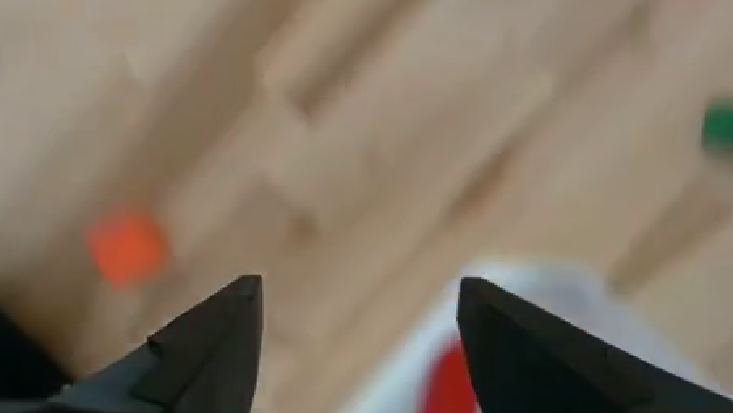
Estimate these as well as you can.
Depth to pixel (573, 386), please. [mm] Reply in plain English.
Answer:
Pixel (573, 386) is at a depth of 71 millimeters.
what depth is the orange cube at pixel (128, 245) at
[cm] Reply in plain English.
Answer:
From the lens, the orange cube at pixel (128, 245) is about 29.9 centimeters away.
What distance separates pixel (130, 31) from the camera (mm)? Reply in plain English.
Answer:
Measured from the camera, pixel (130, 31) is 292 millimeters away.
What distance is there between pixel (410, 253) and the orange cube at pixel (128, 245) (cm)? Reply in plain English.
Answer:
The estimated distance from the orange cube at pixel (128, 245) to pixel (410, 253) is 16.6 centimeters.
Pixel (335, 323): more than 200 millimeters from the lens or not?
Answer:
Yes.
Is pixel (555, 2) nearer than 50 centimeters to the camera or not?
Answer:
Yes.
